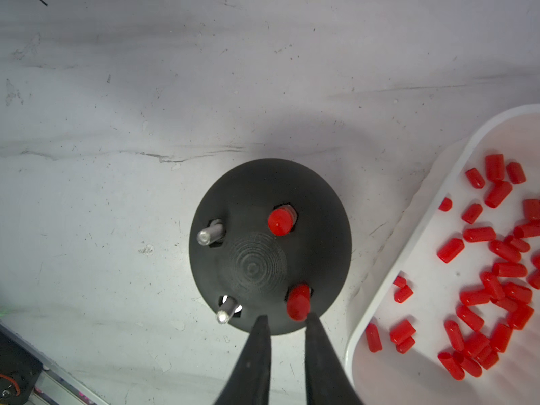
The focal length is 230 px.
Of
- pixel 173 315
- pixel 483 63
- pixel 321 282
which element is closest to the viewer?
pixel 321 282

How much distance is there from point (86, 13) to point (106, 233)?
23.0 cm

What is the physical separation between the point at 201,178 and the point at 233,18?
15.8 centimetres

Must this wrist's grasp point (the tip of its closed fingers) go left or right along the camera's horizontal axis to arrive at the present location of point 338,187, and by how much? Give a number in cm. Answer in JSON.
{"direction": "right", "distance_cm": 6.2}

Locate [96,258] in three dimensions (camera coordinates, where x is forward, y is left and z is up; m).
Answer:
(0.277, 0.199, -0.059)

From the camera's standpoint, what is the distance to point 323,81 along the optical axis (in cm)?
22.2

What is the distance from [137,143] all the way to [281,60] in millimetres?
177

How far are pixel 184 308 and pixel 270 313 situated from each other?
173 mm

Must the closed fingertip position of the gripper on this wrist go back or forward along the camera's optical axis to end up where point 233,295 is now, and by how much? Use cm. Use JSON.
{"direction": "forward", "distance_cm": 3.1}

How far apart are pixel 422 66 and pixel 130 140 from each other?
310 millimetres

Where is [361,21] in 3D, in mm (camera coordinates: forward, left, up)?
(212, -89, 165)

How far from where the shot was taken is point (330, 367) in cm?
6.6

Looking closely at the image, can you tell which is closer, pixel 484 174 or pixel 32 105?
pixel 484 174

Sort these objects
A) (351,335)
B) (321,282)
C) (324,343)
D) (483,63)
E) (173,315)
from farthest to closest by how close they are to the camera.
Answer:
1. (173,315)
2. (483,63)
3. (351,335)
4. (321,282)
5. (324,343)

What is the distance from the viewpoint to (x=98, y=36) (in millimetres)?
262

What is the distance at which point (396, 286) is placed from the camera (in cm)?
21.6

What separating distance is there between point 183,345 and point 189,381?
3.9 cm

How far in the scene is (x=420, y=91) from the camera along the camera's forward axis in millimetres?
206

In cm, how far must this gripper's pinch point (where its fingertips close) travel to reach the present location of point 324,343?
2.4

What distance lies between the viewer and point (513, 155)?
0.188m

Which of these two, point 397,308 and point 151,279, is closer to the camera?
point 397,308

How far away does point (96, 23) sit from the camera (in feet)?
0.859

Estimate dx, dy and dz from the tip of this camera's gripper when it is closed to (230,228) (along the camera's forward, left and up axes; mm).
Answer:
(30, 28, 35)

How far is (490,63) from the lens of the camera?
0.637 ft

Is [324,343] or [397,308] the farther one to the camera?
[397,308]

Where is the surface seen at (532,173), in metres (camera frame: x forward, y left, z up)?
(0.190, -0.239, 0.024)

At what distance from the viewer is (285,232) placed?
109 millimetres
